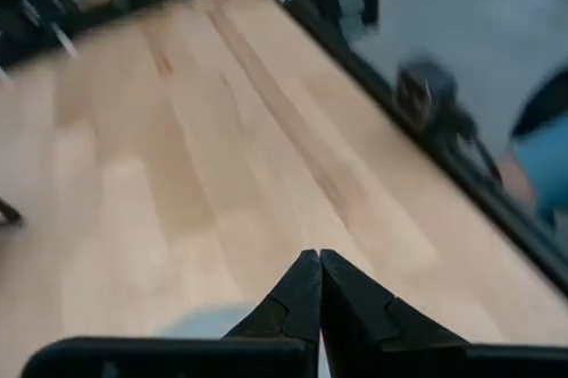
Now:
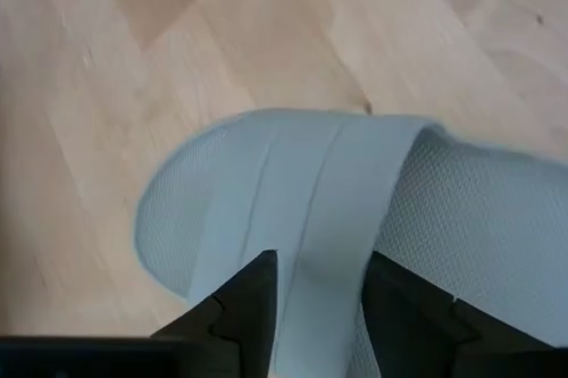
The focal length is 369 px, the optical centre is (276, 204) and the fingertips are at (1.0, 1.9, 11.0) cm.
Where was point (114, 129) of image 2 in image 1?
[119, 295]
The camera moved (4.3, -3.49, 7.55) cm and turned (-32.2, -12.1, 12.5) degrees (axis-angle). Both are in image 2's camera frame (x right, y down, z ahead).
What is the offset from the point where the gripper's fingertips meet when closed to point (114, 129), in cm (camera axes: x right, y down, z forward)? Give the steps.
Same point in image 1: (119, 295)
Lens distortion: small
Corrected for the turn = (119, 295) rotated by (32.2, 12.1, -12.5) degrees = (205, 106)
Shift in x = 205 - 114 = 91 px
Pixels from centre = 205 - 276 = -71 px
Depth = (focal length * move right - pixels from centre * move ahead) / shift = (369 * 4.3 - (-71) * 7.55) / 91 = (1586.7 - (-536.05)) / 91 = 2122.75 / 91 = 23.3 cm
Right of the camera = (x - centre x) * depth / focal length = (114 - 276) * 23.3 / 369 = -10.2 cm
Down from the camera = (y - centre y) * depth / focal length = (129 - 204) * 23.3 / 369 = -4.7 cm
Offset = (right, down, depth) - fingertips = (-10.2, -4.7, 23.3) - (1.0, 1.9, 11.0) = (-11.2, -6.6, 12.3) cm
Would closing now pinch that exact spot? no
